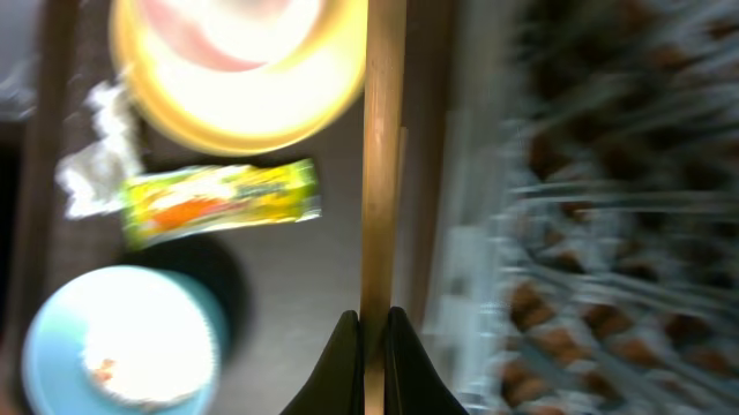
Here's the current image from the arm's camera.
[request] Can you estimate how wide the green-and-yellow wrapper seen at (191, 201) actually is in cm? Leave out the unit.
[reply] 4.5
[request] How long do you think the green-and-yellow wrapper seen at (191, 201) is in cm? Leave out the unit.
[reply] 13.9
